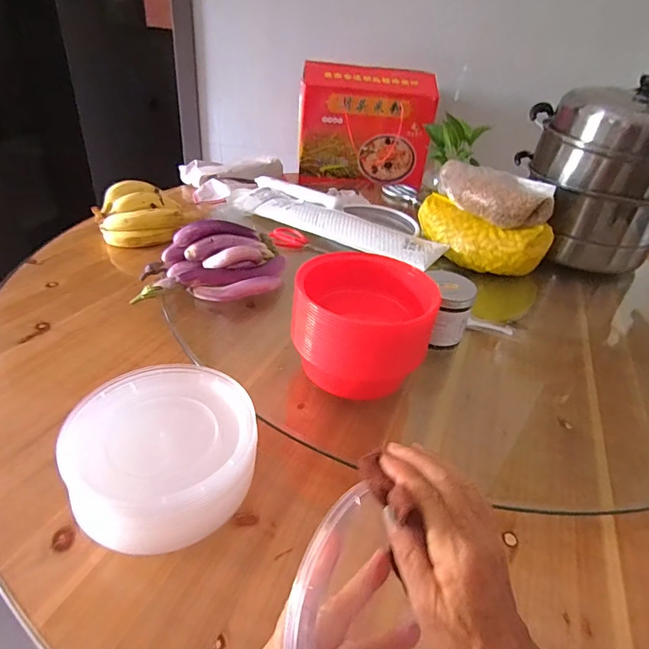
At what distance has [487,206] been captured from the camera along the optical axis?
79.0 cm

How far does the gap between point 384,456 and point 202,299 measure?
1.561 ft

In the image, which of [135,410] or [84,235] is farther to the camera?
[84,235]

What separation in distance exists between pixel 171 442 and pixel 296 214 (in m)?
0.63

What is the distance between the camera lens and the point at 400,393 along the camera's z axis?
0.61 meters

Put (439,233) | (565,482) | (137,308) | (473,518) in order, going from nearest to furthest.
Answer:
(473,518) → (565,482) → (137,308) → (439,233)

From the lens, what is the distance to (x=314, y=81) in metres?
1.20

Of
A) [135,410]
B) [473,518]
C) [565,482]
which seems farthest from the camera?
[565,482]

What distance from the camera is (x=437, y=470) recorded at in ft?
0.98

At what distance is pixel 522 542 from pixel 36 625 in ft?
1.43

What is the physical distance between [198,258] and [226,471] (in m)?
0.42

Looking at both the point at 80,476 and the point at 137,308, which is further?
the point at 137,308

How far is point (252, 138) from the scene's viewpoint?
1553 mm

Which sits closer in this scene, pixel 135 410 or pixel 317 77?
pixel 135 410

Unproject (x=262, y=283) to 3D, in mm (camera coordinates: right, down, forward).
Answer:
(-101, -66, 709)

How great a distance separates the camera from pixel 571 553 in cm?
43.2

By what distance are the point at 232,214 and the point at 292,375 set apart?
56.2 cm

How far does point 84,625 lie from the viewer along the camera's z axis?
349mm

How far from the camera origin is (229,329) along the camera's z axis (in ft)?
2.31

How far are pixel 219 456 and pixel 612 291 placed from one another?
2.953 feet

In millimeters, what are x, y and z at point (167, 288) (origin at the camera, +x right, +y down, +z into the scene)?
(-242, -55, 672)

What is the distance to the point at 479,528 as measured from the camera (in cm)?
27.6

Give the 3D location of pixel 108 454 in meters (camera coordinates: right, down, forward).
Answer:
(-0.201, 0.121, 0.406)
